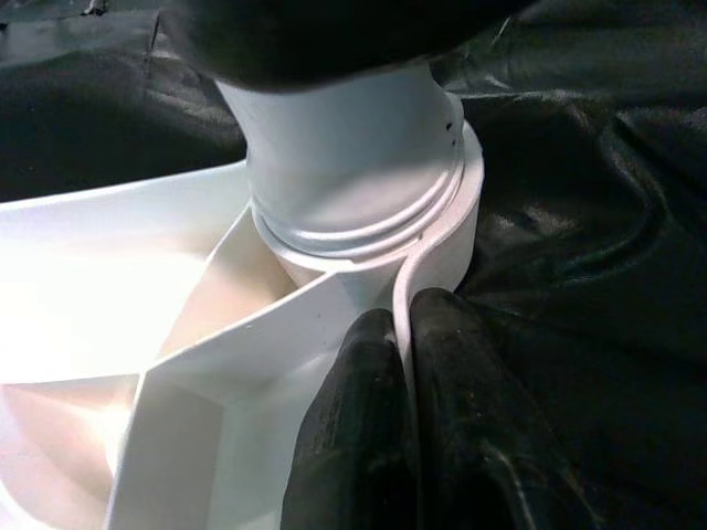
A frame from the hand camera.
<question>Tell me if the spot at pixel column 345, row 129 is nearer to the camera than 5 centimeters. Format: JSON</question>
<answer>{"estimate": false}</answer>
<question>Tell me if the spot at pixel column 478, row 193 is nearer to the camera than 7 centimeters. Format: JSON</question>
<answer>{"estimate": false}</answer>
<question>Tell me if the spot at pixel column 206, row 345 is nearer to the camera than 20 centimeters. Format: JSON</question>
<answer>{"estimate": true}</answer>
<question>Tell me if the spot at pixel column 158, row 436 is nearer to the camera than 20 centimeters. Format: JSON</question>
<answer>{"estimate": true}</answer>
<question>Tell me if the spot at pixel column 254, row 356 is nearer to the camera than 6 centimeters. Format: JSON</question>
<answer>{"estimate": false}</answer>
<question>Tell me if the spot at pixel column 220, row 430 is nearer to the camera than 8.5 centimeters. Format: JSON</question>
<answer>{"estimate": false}</answer>
